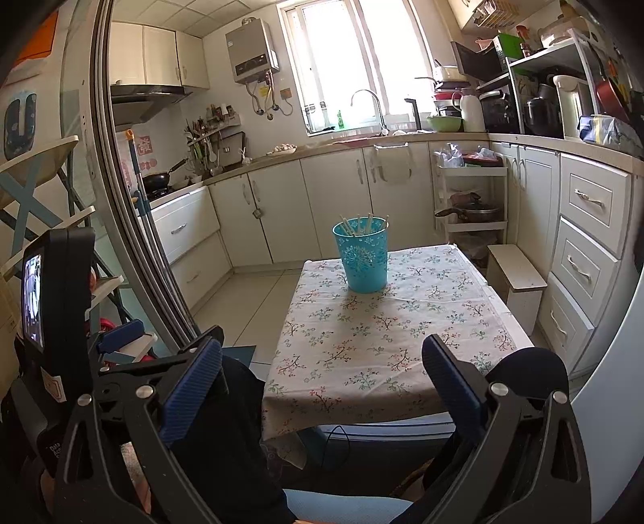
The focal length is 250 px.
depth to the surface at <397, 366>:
15.3 inches
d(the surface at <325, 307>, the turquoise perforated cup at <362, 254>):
6.1 inches
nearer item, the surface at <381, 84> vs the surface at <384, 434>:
the surface at <384, 434>
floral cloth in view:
true
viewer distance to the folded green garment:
folded green garment not visible
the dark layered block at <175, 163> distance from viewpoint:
not in view
